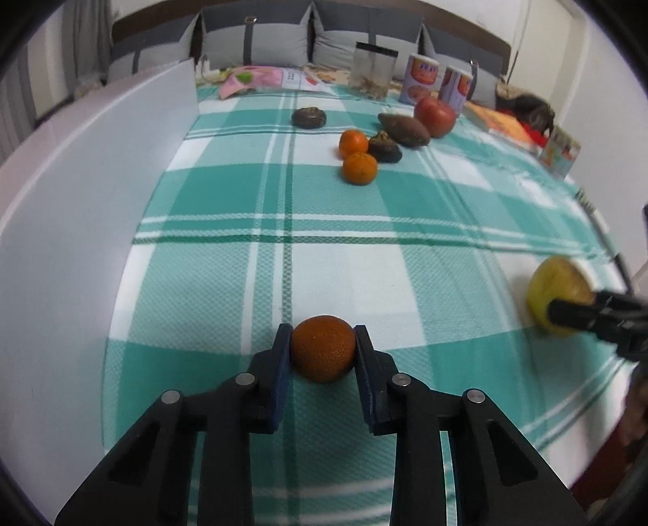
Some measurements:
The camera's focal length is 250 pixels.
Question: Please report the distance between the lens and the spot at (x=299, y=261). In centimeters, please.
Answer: 15.9cm

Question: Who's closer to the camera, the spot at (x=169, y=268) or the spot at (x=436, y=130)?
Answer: The spot at (x=169, y=268)

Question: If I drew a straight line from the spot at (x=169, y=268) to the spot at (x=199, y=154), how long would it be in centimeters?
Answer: 15.4cm

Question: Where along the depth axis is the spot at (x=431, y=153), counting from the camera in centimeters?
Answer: 27.7cm

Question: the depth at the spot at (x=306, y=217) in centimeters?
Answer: 18.3cm

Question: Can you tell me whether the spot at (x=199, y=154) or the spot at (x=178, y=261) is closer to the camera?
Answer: The spot at (x=178, y=261)

